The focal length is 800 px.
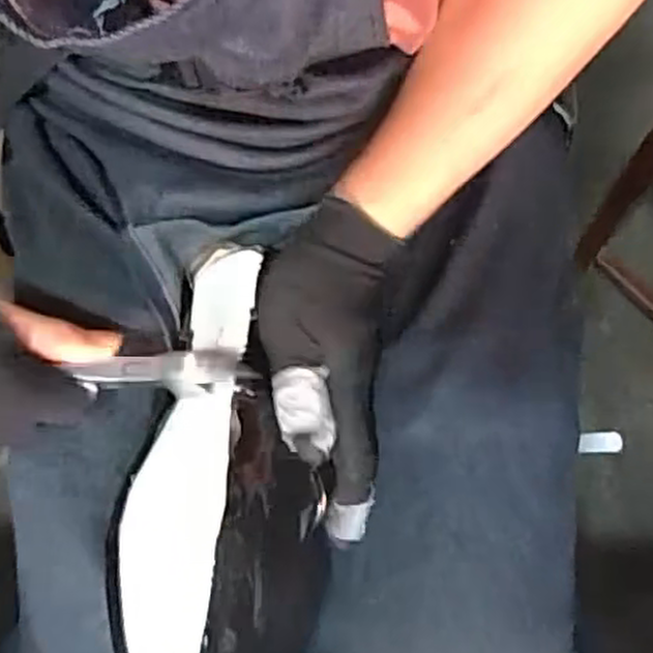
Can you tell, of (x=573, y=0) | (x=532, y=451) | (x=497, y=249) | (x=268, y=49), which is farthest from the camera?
(x=497, y=249)

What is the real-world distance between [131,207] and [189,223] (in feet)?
0.106

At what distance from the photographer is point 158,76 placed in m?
0.449

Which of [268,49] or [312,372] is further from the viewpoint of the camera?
[312,372]

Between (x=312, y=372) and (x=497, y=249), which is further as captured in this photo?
(x=497, y=249)

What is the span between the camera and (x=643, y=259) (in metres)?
1.112

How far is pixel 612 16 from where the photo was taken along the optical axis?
381 millimetres

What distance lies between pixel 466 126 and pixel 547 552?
21.7 centimetres

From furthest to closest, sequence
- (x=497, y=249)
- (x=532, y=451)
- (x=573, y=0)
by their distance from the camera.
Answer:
(x=497, y=249) → (x=532, y=451) → (x=573, y=0)

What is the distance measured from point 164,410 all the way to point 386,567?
0.142 meters

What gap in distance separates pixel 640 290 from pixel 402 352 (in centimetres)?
76.4

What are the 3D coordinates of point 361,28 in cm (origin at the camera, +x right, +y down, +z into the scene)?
(1.6, -13.3, 36.0)

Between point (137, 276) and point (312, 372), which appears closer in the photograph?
point (312, 372)

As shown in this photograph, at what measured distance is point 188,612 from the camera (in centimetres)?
38.6

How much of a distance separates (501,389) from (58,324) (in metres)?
0.229

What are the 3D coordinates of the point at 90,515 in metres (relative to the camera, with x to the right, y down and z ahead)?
(-0.117, 0.094, 0.395)

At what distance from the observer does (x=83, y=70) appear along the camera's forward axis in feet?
1.532

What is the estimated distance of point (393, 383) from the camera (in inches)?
17.14

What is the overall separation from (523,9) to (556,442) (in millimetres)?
222

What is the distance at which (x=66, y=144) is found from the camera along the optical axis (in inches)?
18.42

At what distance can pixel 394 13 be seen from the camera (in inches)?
13.97

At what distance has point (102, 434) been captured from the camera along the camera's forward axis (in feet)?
1.350

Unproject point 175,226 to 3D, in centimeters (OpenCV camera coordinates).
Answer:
(-8.4, -5.6, 44.7)
